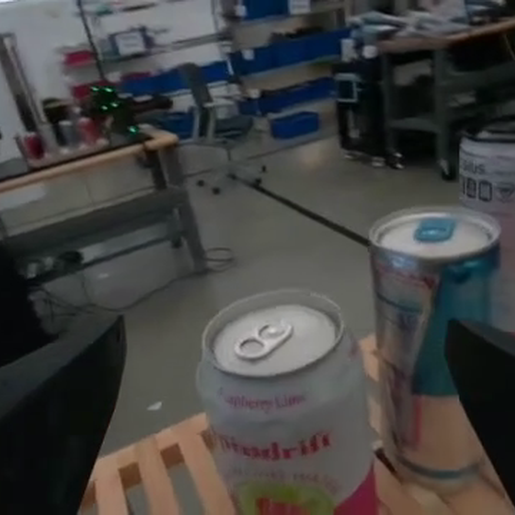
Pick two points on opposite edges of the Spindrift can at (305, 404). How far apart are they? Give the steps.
Physical span ≈ 5.4 cm
Opposite edges: (209, 417), (365, 397)
Span in pixels = √((365 - 209)² + (417 - 397)²) = 157 px
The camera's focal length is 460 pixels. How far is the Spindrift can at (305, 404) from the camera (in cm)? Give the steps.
Distance = focal length × physical span / span in pixels = 460 × 5.4 / 157 = 15.8 cm
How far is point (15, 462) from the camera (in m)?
0.064
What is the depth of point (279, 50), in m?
4.803
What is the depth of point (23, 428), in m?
0.066
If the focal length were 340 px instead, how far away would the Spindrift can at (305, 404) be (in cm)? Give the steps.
Distance = focal length × physical span / span in pixels = 340 × 5.4 / 157 = 11.7 cm
